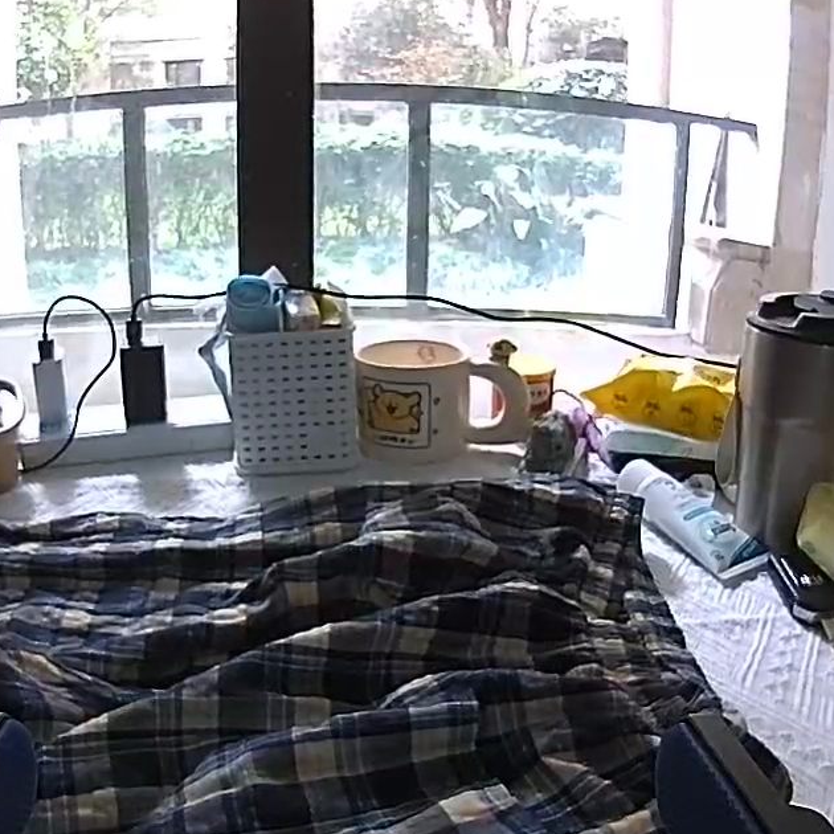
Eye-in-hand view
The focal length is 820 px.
> Suppose a robot drags the white basket @ 290,383 a little to the left. Relative to the image, is that away from the centre or toward the centre? Return JSON.
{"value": "away from the centre"}
> If the white basket @ 290,383 were knocked straight sideways toward the closer of the photo's left and right edges, which edge would it head for, left or right? Return JSON.
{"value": "left"}
